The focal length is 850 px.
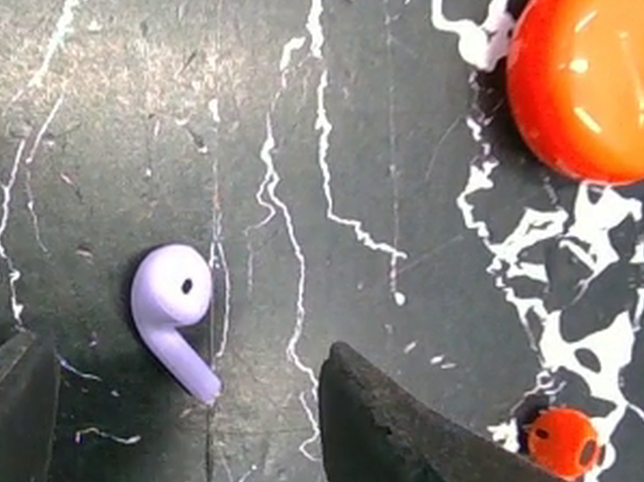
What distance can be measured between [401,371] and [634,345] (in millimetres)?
66

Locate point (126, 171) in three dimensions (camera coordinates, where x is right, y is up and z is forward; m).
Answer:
(-0.038, 0.013, 0.160)

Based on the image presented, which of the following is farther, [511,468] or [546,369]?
[546,369]

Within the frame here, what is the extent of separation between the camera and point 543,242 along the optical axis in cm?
20.6

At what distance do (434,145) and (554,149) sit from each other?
25 mm

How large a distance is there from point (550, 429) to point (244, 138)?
99 mm

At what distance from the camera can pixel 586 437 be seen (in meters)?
0.199

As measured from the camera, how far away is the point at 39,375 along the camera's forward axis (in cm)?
13.3

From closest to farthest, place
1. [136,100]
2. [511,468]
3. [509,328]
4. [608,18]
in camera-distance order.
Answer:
[511,468], [136,100], [608,18], [509,328]

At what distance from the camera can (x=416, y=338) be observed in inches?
7.62

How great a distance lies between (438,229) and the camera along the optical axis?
193 mm

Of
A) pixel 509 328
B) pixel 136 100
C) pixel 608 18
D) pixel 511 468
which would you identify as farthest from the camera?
pixel 509 328

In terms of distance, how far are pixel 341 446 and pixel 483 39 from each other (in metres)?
0.105

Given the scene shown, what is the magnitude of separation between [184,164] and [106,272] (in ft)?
0.086

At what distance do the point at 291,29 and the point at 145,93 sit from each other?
3.3cm

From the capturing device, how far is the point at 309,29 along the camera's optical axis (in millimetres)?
174

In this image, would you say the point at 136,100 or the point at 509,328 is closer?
the point at 136,100

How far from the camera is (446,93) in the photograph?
19.0 centimetres

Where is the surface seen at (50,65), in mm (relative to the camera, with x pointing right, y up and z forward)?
(-50, 33, 152)

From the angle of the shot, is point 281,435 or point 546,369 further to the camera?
point 546,369

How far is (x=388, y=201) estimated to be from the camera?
18.7cm

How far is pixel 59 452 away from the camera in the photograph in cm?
16.0

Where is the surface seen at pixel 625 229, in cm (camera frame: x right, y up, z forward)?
(7.2, 0.3, 21.7)
